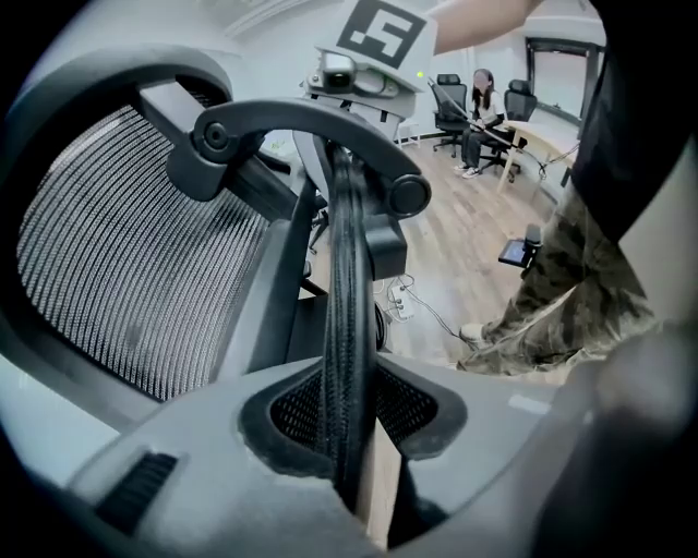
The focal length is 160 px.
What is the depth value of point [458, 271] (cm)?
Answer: 101.2
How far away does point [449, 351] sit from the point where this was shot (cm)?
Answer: 80.6
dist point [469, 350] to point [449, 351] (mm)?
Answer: 117
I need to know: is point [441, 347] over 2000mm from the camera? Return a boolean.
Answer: False
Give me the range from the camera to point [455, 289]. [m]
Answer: 0.963
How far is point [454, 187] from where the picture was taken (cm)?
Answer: 144.7
